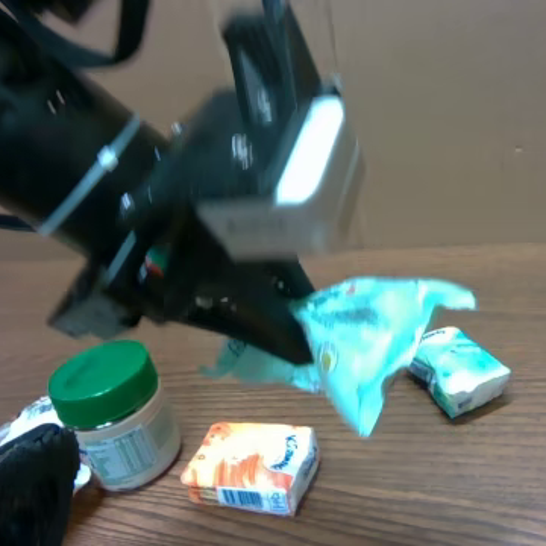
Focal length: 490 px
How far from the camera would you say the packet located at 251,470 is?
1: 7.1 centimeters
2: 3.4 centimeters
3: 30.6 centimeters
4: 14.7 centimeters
3
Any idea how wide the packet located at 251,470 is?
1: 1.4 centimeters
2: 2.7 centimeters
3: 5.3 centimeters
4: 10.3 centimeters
3
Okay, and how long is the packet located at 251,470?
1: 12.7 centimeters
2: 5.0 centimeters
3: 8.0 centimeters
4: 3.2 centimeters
3
